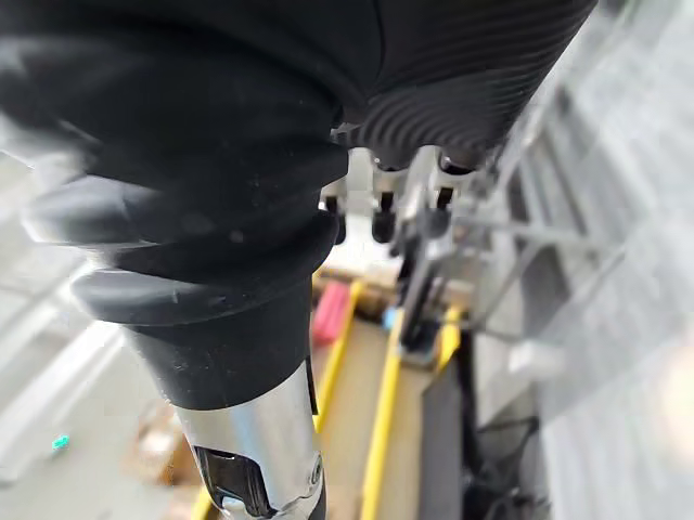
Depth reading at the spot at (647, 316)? about 0.925 metres
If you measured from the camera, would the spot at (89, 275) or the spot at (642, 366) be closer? the spot at (89, 275)
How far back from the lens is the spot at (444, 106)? about 0.063 metres
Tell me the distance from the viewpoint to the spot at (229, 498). about 0.082 metres
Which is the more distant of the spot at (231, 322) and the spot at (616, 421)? the spot at (616, 421)
